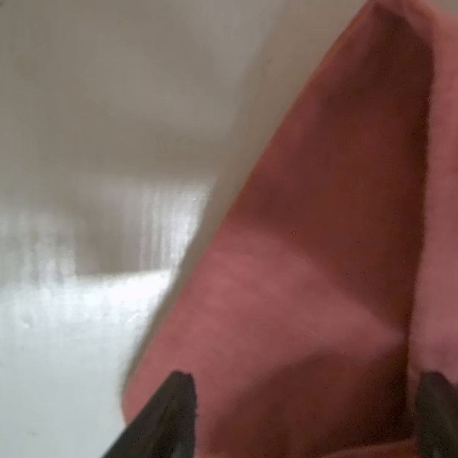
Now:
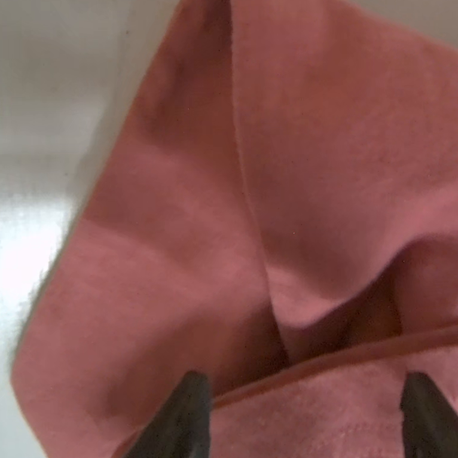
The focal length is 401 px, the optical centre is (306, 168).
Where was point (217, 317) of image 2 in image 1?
[337, 360]
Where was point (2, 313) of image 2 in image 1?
[121, 335]
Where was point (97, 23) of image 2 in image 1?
[244, 49]
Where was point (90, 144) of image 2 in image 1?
[221, 171]
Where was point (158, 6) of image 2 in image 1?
[301, 34]
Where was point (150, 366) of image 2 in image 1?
[262, 405]
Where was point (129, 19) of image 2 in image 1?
[273, 46]
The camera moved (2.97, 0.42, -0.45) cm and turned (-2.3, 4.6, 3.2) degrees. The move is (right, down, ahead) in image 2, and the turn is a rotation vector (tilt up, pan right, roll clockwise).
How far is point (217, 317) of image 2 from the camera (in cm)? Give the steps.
In image 1: (337, 360)
Lens distortion: small, but non-square pixels can throw off triangulation
Estimated depth ≈ 12.3 cm
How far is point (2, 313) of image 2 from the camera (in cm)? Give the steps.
In image 1: (121, 335)
Lens distortion: small, but non-square pixels can throw off triangulation
Estimated depth ≈ 12.2 cm
